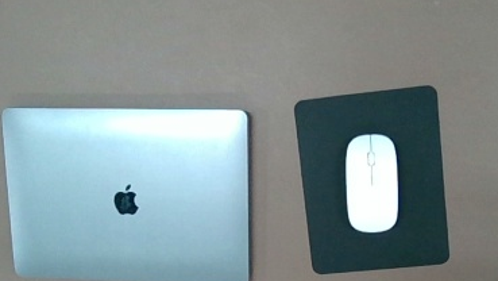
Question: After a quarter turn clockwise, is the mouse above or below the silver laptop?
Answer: Below.

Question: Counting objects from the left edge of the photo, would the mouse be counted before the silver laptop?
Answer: No.

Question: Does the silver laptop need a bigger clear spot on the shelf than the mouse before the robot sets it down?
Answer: Yes.

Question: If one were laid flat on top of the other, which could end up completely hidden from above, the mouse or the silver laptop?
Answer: The mouse.

